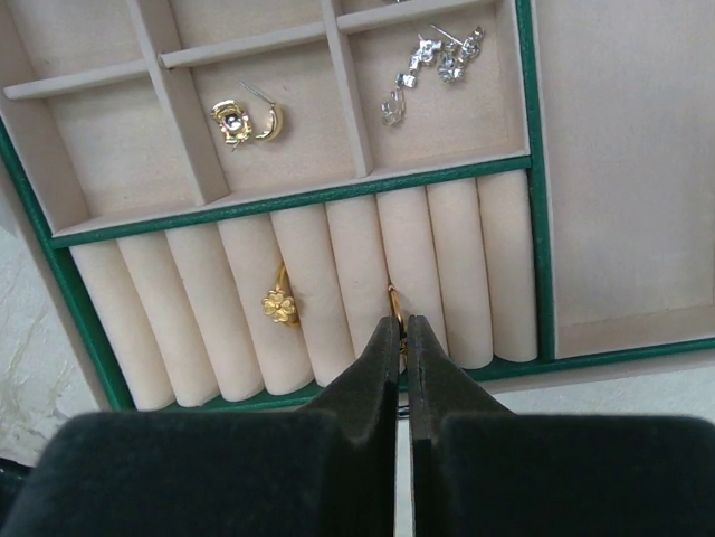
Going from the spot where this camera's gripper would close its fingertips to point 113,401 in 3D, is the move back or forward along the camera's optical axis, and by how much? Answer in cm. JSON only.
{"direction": "forward", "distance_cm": 2.8}

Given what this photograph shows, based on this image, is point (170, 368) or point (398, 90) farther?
point (170, 368)

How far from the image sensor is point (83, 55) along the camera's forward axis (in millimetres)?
152

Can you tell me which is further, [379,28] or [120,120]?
[120,120]

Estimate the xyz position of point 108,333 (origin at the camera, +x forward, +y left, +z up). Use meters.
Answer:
(0.167, 0.081, -0.021)

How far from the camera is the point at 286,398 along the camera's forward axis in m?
0.16

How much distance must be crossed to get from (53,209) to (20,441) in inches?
6.66

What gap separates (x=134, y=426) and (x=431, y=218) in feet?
0.39

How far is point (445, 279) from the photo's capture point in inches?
5.84

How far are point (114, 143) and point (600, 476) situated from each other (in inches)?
6.61

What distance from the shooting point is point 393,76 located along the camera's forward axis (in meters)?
0.14

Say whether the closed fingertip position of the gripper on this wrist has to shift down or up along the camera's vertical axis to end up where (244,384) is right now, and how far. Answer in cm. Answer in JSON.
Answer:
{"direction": "down", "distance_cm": 2.1}

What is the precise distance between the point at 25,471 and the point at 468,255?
0.862 ft

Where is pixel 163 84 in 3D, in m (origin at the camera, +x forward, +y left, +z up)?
(0.137, 0.052, 0.050)

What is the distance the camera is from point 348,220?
14.5cm

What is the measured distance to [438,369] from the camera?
0.320 ft

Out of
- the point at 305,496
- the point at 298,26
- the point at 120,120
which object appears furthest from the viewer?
the point at 120,120

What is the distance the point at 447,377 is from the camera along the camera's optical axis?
3.68 inches

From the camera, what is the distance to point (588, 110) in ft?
0.46

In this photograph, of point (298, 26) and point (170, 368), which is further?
point (170, 368)

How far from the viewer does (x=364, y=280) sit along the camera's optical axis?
5.93 inches

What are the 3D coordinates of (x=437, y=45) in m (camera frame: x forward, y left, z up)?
(0.137, -0.023, 0.063)

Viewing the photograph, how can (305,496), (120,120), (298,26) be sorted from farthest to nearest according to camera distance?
(120,120)
(298,26)
(305,496)

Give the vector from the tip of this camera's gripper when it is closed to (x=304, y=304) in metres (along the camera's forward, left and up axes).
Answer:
(0.007, 0.031, 0.006)

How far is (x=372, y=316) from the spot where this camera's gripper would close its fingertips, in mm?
11

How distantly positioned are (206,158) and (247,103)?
0.02 metres

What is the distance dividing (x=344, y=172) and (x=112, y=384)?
0.347ft
